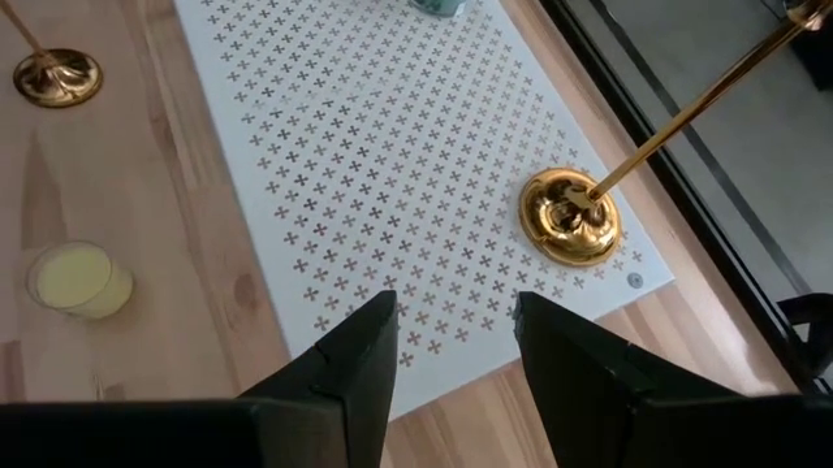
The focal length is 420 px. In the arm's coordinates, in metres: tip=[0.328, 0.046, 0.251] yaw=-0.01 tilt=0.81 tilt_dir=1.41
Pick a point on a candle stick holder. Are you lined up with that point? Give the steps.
Candle stick holder: at (570, 221)
Going straight down, the gripper lands at: (409, 366)
Error right in the image ≈ 0.093 m
Error up in the image ≈ 0.084 m
Image right, in the arm's axes = (cos(yaw), sin(yaw)) = (cos(-0.01), sin(-0.01)) = (1.000, -0.010)
Image up, in the arm's axes = (-sin(yaw), cos(yaw)) = (0.010, 1.000)
Move = error right × image right + error up × image up = 0.093 × (1.000, -0.010) + 0.084 × (0.010, 1.000) = (0.094, 0.083) m
Target = tip + move = (0.328, 0.046) + (0.094, 0.083) = (0.422, 0.129) m
Length of the move = √(0.094² + 0.083²) = 0.125 m
Lined up (within 0.02 m)? 0.125 ≥ 0.02, so no
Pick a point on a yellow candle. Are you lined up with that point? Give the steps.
Yellow candle: at (82, 285)
Going straight down, the gripper lands at: (409, 366)
Error right in the image ≈ -0.223 m
Error up in the image ≈ 0.063 m
Image right, in the arm's axes = (cos(yaw), sin(yaw)) = (cos(-0.01), sin(-0.01)) = (1.000, -0.010)
Image up, in the arm's axes = (-sin(yaw), cos(yaw)) = (0.010, 1.000)
Move = error right × image right + error up × image up = -0.223 × (1.000, -0.010) + 0.063 × (0.010, 1.000) = (-0.222, 0.065) m
Target = tip + move = (0.328, 0.046) + (-0.222, 0.065) = (0.106, 0.111) m
Length of the move = √((-0.222)² + 0.065²) = 0.231 m
Lined up (within 0.02 m)? 0.231 ≥ 0.02, so no
